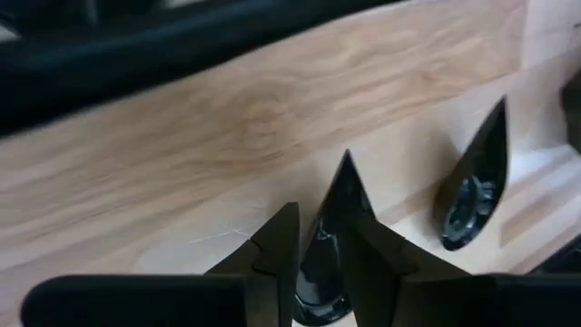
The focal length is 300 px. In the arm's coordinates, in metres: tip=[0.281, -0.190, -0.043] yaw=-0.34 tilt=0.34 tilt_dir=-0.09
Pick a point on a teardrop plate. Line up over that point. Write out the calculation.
Teardrop plate: at (329, 238)
Where the gripper would land: (304, 202)
Offset right in the image ~ 0.012 m
Offset up in the image ~ -0.018 m
Image right, in the arm's axes = (cos(yaw), sin(yaw)) = (cos(-0.34), sin(-0.34)) = (0.943, -0.333)
Image up, in the arm's axes = (-sin(yaw), cos(yaw)) = (0.333, 0.943)
Move = offset right * image right + offset up * image up = 0.012 * (0.943, -0.333) + (-0.018) * (0.333, 0.943) = (0.005, -0.021) m
Target = tip + move = (0.281, -0.190) + (0.005, -0.021) = (0.286, -0.211) m
Length of the move = sqrt(0.005**2 + (-0.021)**2) = 0.022 m
Lined up before the move (within 0.02 m)? 0.022 >= 0.02, so no
